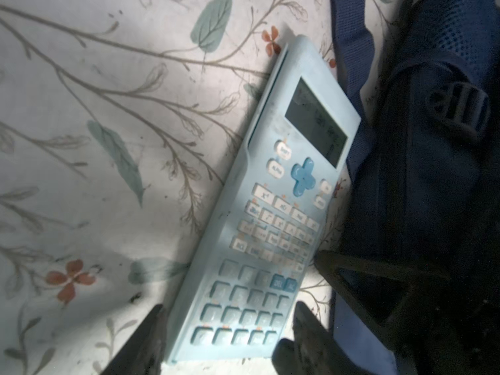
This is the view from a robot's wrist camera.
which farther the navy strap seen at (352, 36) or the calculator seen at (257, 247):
The navy strap.
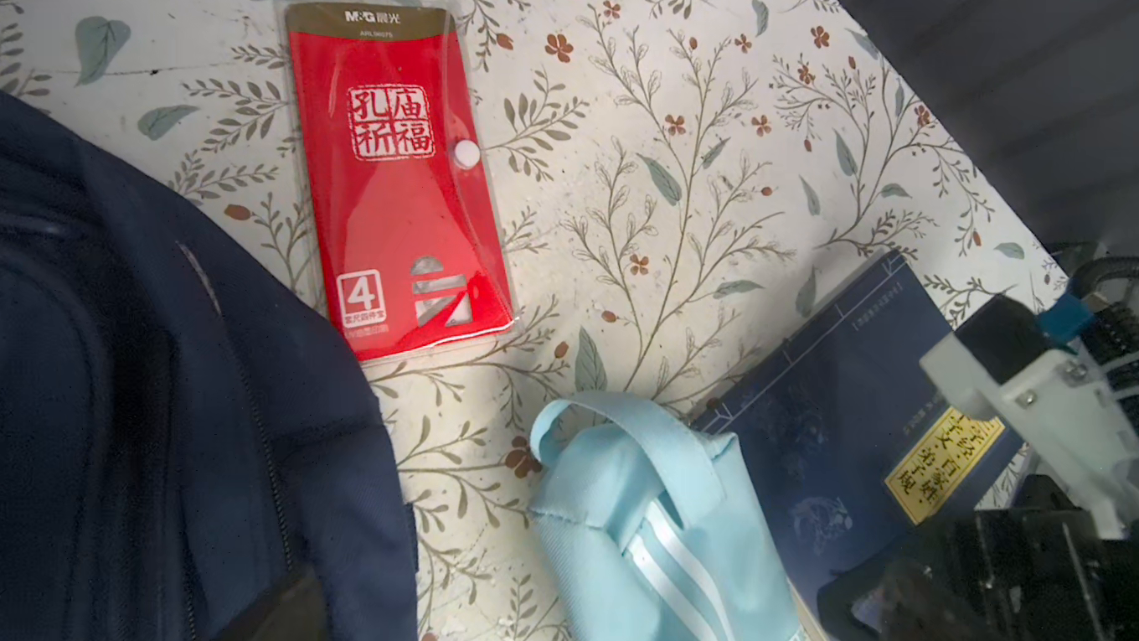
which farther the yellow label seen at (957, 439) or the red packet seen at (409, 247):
The yellow label.
